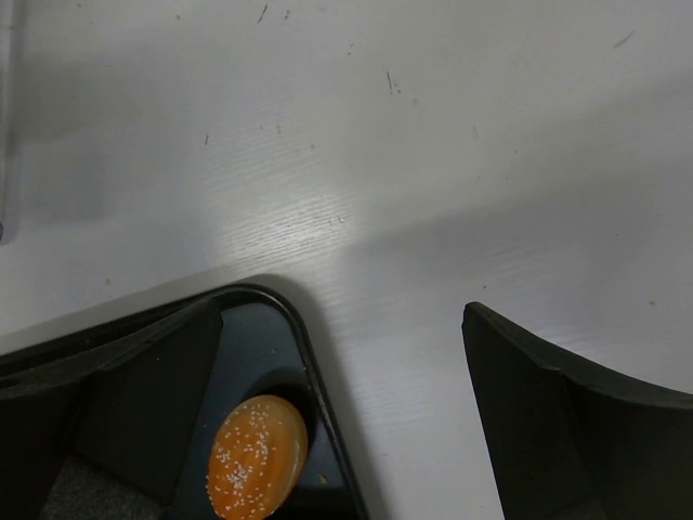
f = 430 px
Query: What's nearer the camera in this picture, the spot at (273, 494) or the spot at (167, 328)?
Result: spot at (167, 328)
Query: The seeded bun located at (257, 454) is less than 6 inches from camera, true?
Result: no
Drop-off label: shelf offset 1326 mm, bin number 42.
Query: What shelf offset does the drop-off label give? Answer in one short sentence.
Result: The label gives a shelf offset of 1326 mm.
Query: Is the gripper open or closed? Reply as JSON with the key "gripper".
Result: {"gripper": "open"}
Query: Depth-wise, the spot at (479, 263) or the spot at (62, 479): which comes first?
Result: spot at (62, 479)
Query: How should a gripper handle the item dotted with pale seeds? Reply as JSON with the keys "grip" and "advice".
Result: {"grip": "gentle", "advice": "Close softly around its sides and avoid squashing it or rubbing off the seeds."}
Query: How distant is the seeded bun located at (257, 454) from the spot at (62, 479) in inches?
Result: 7.0
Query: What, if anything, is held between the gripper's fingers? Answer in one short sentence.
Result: The gripper isn't holding anything between its fingers.
